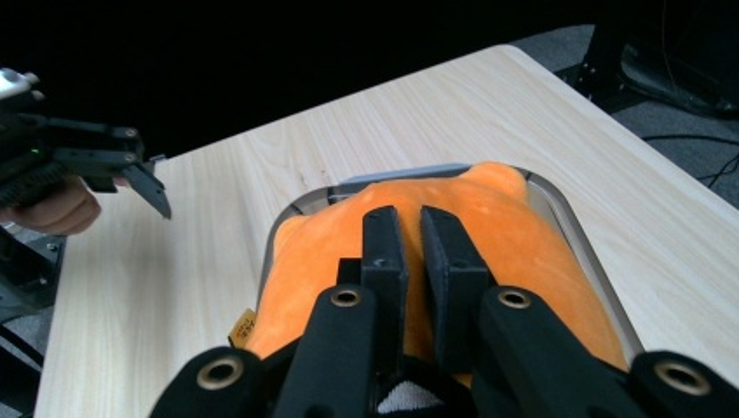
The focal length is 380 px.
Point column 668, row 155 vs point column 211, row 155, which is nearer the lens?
Point column 211, row 155
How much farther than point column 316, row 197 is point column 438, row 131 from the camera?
21.2 cm
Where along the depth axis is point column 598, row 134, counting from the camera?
40.4 cm
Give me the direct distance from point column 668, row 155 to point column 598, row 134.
114.4 cm
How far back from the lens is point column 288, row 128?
47.9 cm
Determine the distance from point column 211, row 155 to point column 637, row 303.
46.0 cm
